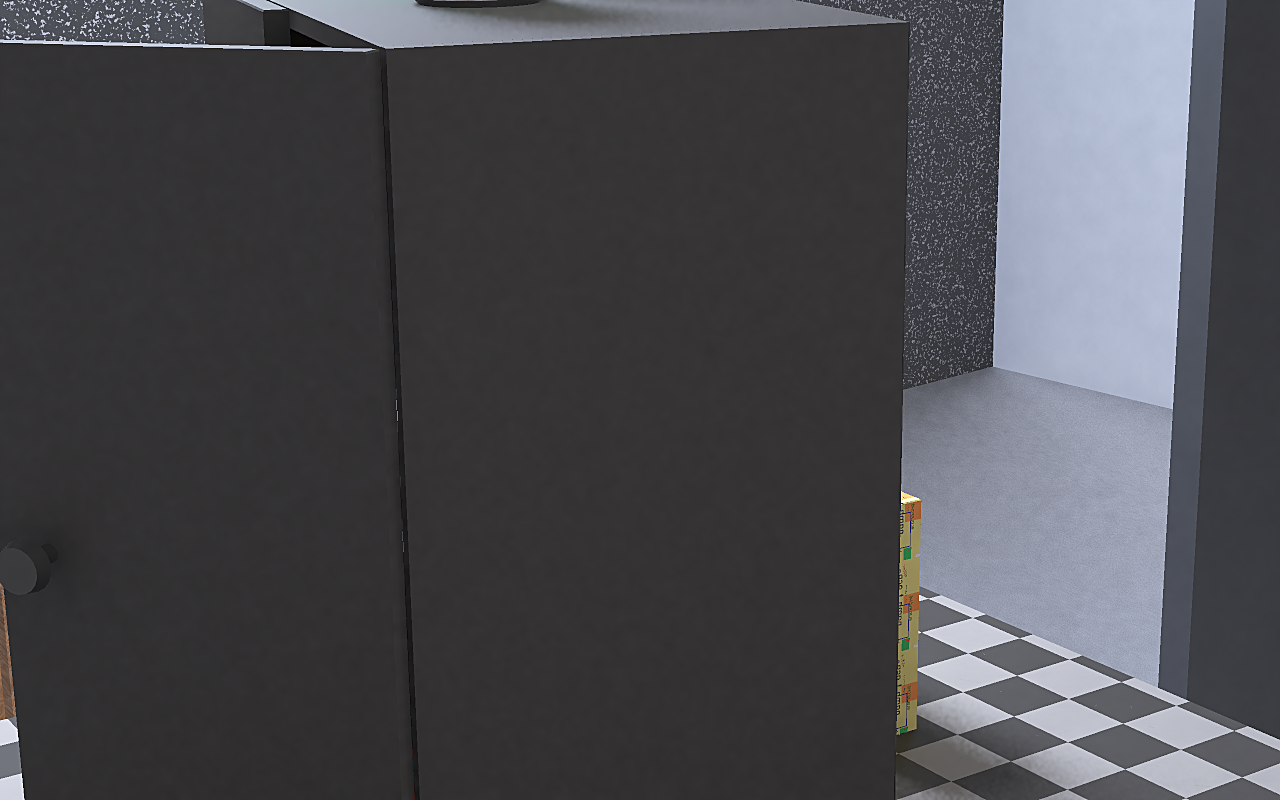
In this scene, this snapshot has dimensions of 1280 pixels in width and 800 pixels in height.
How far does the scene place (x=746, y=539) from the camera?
1067 mm

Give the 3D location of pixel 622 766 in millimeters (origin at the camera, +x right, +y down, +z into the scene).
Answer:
(-9, 183, 1075)

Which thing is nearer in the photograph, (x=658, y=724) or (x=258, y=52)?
(x=258, y=52)

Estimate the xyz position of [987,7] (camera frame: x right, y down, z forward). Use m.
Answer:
(0.750, -0.847, 4.646)

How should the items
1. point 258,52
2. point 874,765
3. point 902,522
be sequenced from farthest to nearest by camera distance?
point 902,522 → point 874,765 → point 258,52

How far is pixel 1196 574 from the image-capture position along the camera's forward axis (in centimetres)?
245.6

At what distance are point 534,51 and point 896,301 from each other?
0.225 meters

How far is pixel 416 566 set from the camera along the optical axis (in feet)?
3.317

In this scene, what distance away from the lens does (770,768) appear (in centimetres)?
110.5

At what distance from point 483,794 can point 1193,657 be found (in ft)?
5.264

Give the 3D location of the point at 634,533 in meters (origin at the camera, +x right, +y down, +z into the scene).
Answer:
(-0.003, 0.065, 1.045)

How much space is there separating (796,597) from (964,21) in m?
3.689

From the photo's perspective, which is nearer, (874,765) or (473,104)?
(473,104)

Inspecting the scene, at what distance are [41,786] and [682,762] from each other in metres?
0.329

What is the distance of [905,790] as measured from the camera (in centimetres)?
136.1

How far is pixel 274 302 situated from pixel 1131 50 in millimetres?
3716

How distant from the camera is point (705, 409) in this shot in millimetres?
1042

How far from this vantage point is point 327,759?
104.1cm

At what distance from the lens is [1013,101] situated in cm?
470.7

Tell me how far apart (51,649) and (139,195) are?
0.800 feet

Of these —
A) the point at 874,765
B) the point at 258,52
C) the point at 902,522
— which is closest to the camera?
the point at 258,52

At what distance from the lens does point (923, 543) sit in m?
3.729

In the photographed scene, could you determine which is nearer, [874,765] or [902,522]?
[874,765]
